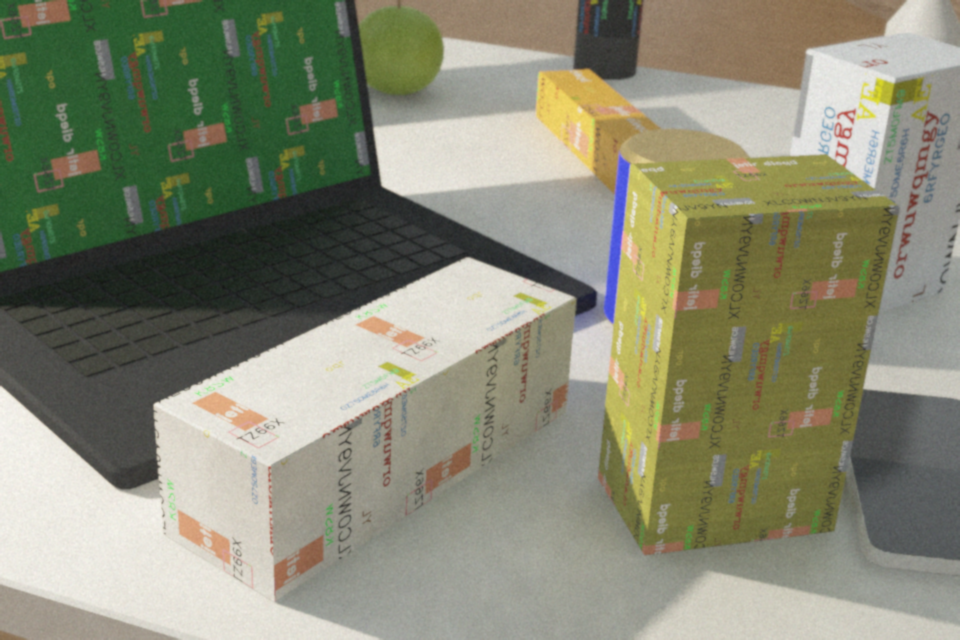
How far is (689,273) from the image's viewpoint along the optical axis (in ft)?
1.773

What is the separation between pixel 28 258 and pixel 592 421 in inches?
13.66

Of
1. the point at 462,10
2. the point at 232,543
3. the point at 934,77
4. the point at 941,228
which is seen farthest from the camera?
the point at 462,10

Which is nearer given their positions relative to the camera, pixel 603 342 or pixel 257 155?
pixel 603 342

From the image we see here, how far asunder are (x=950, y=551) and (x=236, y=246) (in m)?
0.465

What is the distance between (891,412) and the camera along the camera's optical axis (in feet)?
2.333

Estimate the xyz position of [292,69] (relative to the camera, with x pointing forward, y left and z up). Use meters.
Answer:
(0.896, 0.124, 0.166)

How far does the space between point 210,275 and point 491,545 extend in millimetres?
293

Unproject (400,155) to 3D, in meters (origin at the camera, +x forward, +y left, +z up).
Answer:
(1.047, 0.062, 0.127)

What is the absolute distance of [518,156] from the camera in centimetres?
105.8

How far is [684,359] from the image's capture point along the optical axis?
55.9 cm

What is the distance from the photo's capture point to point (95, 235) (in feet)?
2.687

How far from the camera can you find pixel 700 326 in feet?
1.816

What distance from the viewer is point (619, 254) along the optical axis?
0.775 metres

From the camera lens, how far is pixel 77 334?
29.04 inches

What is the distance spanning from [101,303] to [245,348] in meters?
0.099

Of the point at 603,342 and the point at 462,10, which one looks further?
the point at 462,10
